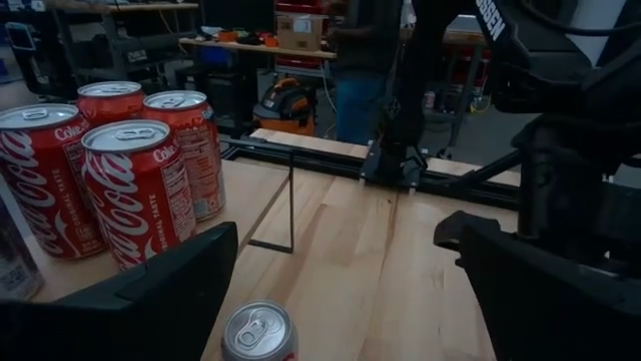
Q1. Would the jaws have to travel up or down in the wrist-cam image to be aimed directly at the silver Diet Coke can at (x=261, y=335)?
A1. down

Q2. From the wrist camera view, how far is the red can at (x=43, y=129) from the fingertips? No need to be exact.
A2. 248 millimeters

Q3. For alignment with the silver Diet Coke can at (x=261, y=335), what lateral step should the arm take? No need to be exact.
A3. left by 60 millimeters

Q4. How far is the silver Diet Coke can at (x=261, y=335) in front of your fingers, counting only the gripper's forward direction? No need to be exact.
A4. 106 millimeters

